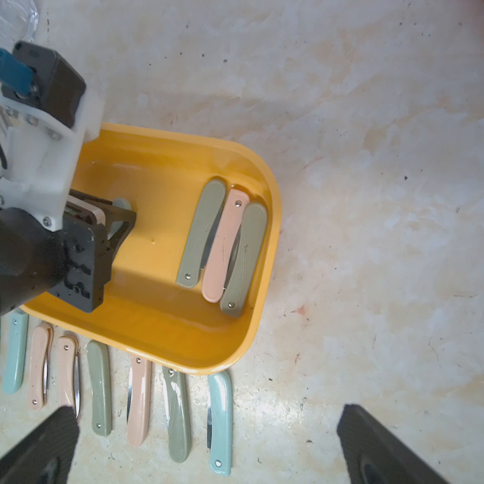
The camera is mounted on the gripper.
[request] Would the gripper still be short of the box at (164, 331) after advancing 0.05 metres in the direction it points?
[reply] yes
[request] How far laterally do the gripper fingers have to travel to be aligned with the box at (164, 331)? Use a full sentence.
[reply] The lateral move that lines the hand up with the box at (164, 331) is 0.044 metres to the left.
